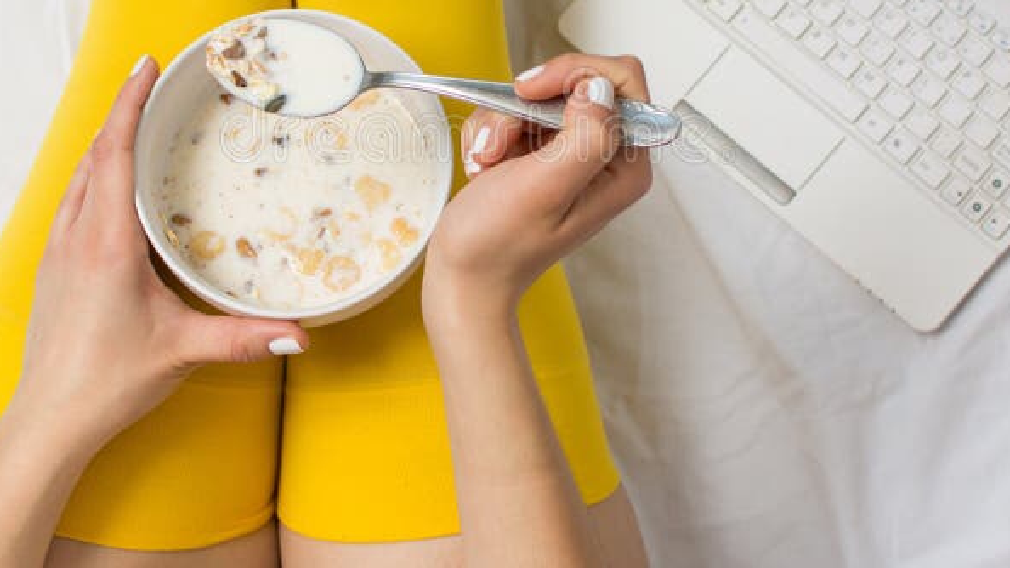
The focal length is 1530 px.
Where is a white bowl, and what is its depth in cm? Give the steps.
Position in the image: (201, 87)
Endpoints: (136, 172), (449, 152)
Size in the image = √((449 - 136)² + (172 - 152)²) = 314 px
True size ≈ 13.1 cm
Depth = focal length × true size / size in the image = 1530 × 13.1 / 314 = 63.8 cm
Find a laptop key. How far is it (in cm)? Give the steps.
Position in the image: (800, 65)
Endpoints: (738, 16), (859, 113)
Size in the image = √((859 - 738)² + (113 - 16)²) = 155 px
True size ≈ 8.1 cm
Depth = focal length × true size / size in the image = 1530 × 8.1 / 155 = 80.0 cm
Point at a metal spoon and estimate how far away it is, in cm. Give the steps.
Position in the image: (342, 75)
Endpoints: (206, 51), (679, 130)
Size in the image = √((679 - 206)² + (130 - 51)²) = 480 px
True size ≈ 19.5 cm
Depth = focal length × true size / size in the image = 1530 × 19.5 / 480 = 62.2 cm
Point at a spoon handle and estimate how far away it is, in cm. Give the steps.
Position in the image: (541, 114)
Endpoints: (368, 77), (677, 131)
Size in the image = √((677 - 368)² + (131 - 77)²) = 314 px
True size ≈ 12.2 cm
Depth = focal length × true size / size in the image = 1530 × 12.2 / 314 = 59.4 cm
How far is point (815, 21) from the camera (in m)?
0.81
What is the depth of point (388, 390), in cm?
67.3
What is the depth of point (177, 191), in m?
0.65
